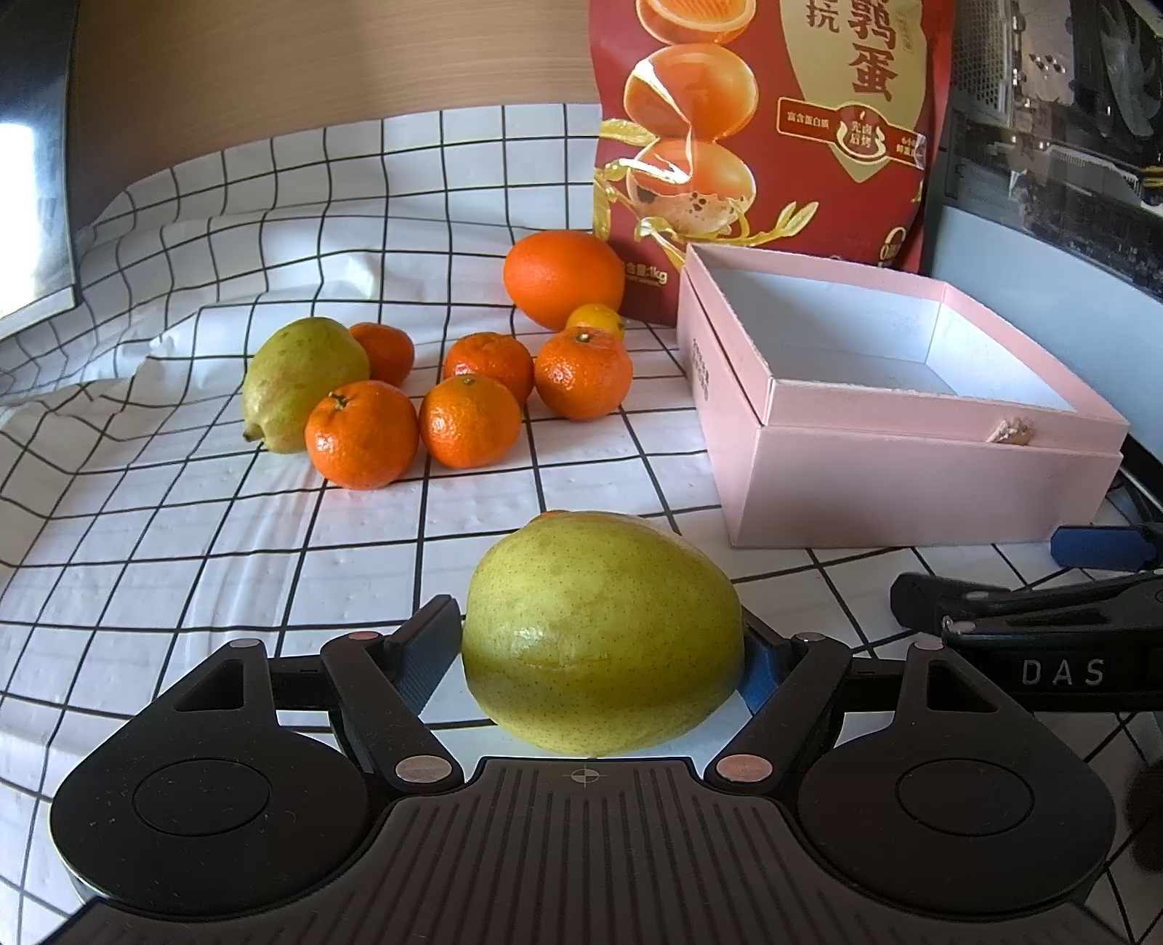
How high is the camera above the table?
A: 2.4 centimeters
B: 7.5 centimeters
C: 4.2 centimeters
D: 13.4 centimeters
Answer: D
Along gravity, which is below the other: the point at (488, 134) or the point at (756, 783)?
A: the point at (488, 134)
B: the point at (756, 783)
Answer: B
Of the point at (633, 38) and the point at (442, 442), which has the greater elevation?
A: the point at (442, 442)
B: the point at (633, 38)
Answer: B
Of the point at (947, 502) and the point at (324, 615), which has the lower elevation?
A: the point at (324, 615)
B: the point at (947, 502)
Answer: A
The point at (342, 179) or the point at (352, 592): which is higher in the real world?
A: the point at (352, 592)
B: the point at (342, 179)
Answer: B
